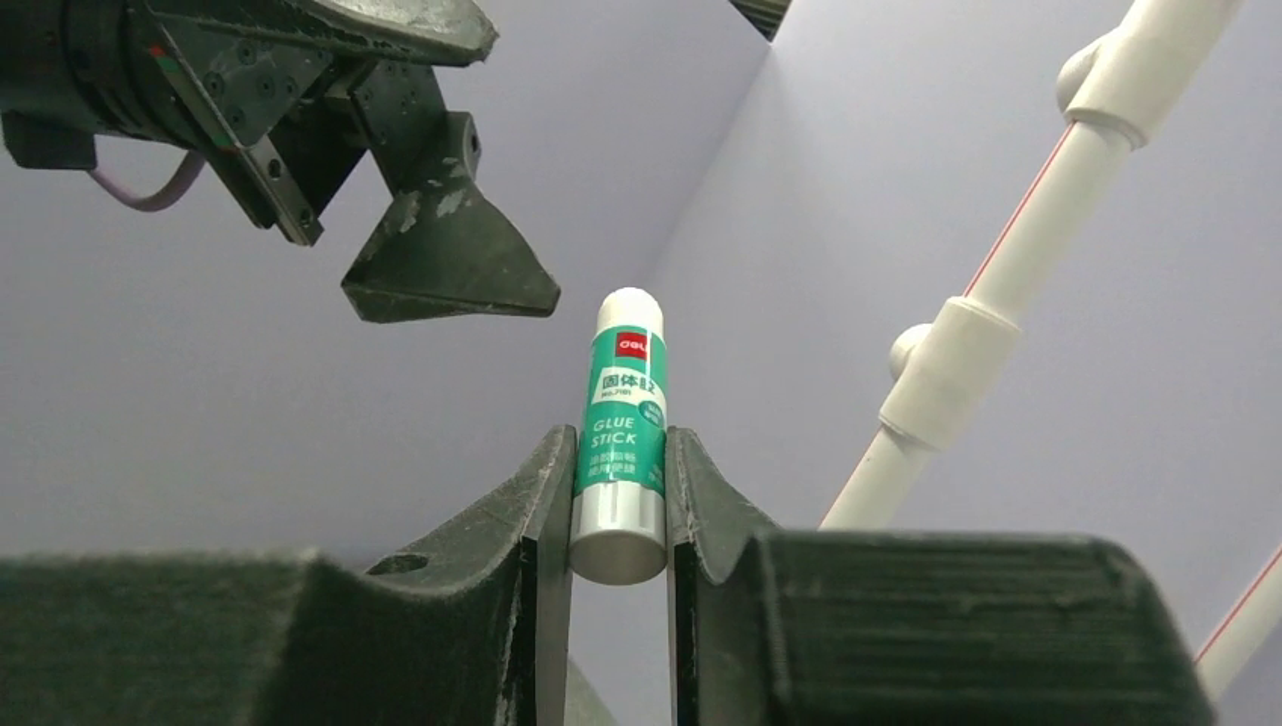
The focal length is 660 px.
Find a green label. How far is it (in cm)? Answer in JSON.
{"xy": [625, 419], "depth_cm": 14.1}
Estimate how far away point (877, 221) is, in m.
0.765
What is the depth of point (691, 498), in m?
0.099
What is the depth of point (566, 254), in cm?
86.9
